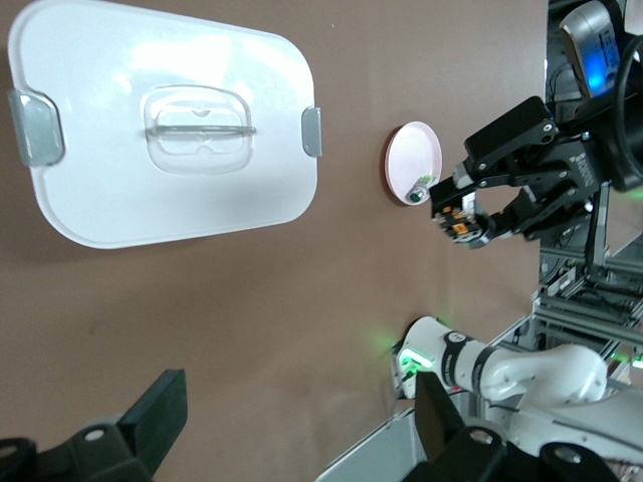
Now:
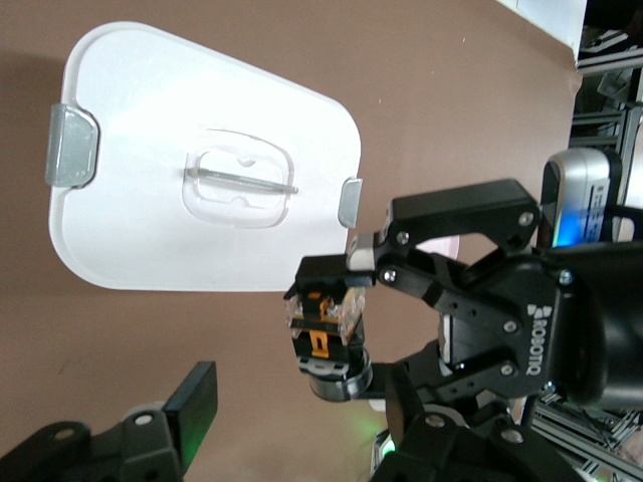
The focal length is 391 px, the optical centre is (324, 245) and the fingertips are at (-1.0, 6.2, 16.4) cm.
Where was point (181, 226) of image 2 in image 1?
[157, 183]
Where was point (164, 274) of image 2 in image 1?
[153, 228]
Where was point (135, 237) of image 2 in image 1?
[117, 200]
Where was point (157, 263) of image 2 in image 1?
[144, 219]
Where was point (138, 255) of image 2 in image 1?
[125, 215]
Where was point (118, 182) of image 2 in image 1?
[87, 153]
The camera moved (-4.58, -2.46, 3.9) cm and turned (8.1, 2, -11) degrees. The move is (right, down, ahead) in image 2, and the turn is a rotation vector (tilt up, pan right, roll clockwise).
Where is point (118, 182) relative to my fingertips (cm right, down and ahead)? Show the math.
In image 1: (87, 153)
Lens distortion: small
Corrected for the turn = (87, 153) rotated by (-8.1, -2, 11) degrees = (92, 164)
Shift in x = 92 - 118 = -26 px
Pixels from centre = 92 - 324 = -232 px
Depth = (focal length * move right - pixels from centre * move ahead) / shift = (391 * (-4.58) - (-232) * 3.9) / (-26) = (-1790.78 - (-904.8)) / (-26) = -885.98 / (-26) = 34.1 cm
Right of the camera ~ -18.2 cm
Down from the camera ~ -5.5 cm
Offset = (right, down, depth) - fingertips = (-18.2, -5.5, 34.1) - (-1.0, 6.2, 16.4) = (-17.2, -11.7, 17.7) cm
Would the fingertips close on that exact spot? no
